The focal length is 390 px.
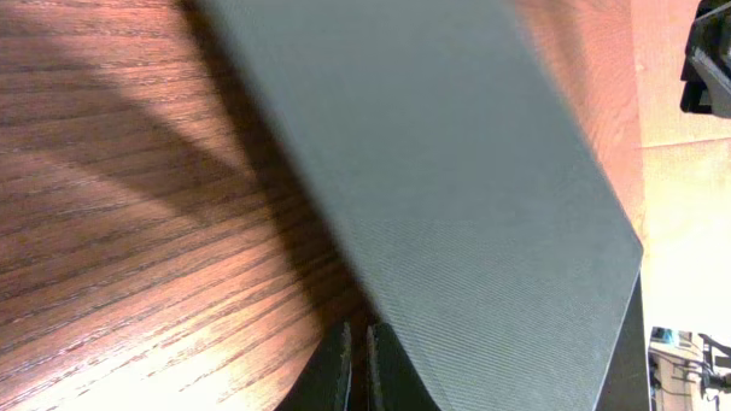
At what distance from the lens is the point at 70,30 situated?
0.322ft

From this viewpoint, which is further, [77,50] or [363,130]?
[363,130]

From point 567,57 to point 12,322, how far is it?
1.553 feet

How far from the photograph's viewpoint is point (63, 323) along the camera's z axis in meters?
0.095

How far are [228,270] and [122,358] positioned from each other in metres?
0.037

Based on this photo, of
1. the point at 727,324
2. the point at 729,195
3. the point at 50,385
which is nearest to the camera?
the point at 50,385

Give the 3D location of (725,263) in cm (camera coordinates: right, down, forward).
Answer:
(69.1, 11.1, 74.8)

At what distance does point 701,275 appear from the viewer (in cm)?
77.7

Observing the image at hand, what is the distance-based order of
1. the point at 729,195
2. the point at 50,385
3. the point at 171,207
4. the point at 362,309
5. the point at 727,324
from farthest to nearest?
1. the point at 727,324
2. the point at 729,195
3. the point at 362,309
4. the point at 171,207
5. the point at 50,385

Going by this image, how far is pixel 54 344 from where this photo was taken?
3.71 inches

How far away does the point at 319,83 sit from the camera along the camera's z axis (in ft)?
0.523

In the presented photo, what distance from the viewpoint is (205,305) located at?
0.122 meters

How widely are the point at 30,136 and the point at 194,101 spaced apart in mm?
43

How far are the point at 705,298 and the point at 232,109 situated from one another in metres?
1.005

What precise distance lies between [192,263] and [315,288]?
0.051 metres

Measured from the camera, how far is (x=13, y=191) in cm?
9.0

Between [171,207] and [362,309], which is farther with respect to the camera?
[362,309]

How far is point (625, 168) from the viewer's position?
0.630 meters

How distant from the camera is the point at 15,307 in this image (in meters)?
0.089

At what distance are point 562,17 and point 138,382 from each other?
0.465m

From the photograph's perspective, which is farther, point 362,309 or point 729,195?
point 729,195

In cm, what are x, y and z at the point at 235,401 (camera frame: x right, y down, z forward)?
(-4.3, 6.5, 12.9)

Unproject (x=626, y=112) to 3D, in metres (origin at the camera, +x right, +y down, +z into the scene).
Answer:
(0.436, -0.155, 0.650)
